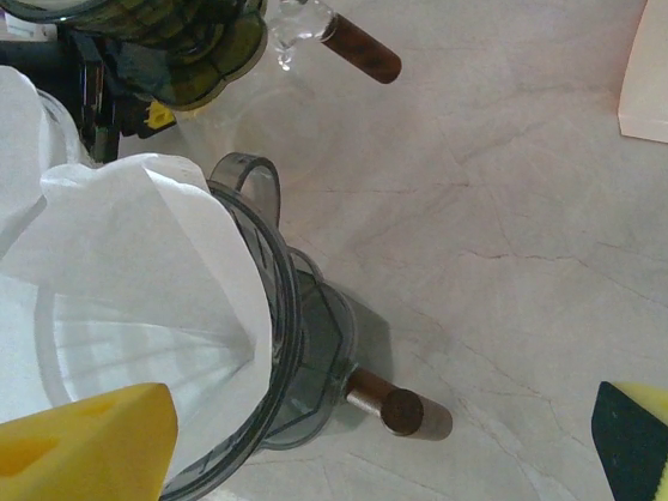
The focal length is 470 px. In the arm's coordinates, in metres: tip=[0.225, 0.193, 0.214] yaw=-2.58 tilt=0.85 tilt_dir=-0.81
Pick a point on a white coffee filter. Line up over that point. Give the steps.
White coffee filter: pixel (144, 264)
Going straight down, the gripper lands at: (459, 408)
Gap right in the picture ≈ -0.099 m
Gap up in the picture ≈ 0.049 m
Picture right, in the arm's axes = (cos(yaw), sin(yaw)) = (cos(-2.58), sin(-2.58)) = (-0.846, -0.533)
Picture up, in the arm's axes = (-sin(yaw), cos(yaw)) = (0.533, -0.846)
Move = gap right × picture right + gap up × picture up = -0.099 × (-0.846, -0.533) + 0.049 × (0.533, -0.846) = (0.110, 0.011) m
Target = tip + move = (0.225, 0.193) + (0.110, 0.011) = (0.335, 0.204) m
Distance to move = √(0.110² + 0.011²) = 0.111 m
Already lined up (within 0.02 m)? 0.111 ≥ 0.02, so no
